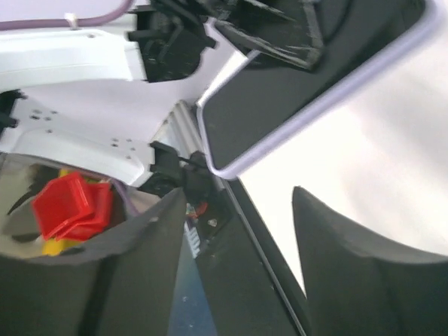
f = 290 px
how far is the hand from the lavender phone case at pixel column 316, row 105 at the finger tips
Report lengths in inches.
Answer: 2.4 in
